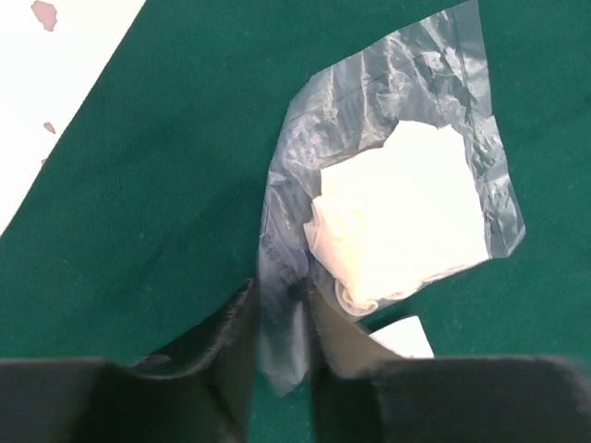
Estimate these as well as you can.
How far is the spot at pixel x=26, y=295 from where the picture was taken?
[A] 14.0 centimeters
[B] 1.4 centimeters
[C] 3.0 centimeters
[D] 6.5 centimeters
A
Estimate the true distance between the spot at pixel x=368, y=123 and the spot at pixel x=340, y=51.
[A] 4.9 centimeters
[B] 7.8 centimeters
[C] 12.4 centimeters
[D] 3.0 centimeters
D
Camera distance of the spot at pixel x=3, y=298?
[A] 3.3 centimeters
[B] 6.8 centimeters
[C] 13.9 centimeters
C
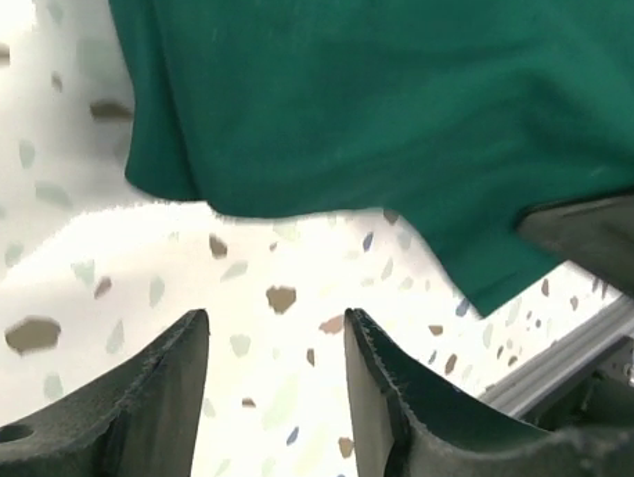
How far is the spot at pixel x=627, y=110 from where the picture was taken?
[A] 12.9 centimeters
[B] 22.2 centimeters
B
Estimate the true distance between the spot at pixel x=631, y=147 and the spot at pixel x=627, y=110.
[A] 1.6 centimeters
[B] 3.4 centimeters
A
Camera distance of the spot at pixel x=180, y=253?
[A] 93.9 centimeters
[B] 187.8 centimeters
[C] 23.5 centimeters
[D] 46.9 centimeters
C
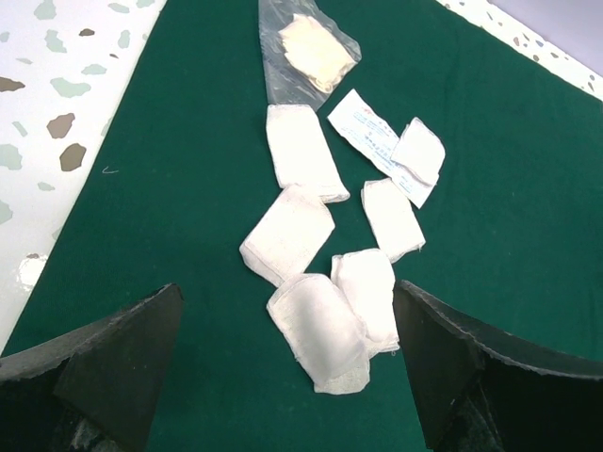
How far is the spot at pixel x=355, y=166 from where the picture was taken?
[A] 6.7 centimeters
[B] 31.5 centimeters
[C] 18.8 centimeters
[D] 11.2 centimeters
B
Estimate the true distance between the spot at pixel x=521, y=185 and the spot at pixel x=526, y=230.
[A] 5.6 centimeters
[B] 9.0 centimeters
A
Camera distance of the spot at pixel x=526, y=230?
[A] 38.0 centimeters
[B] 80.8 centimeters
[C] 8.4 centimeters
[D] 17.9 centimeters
A
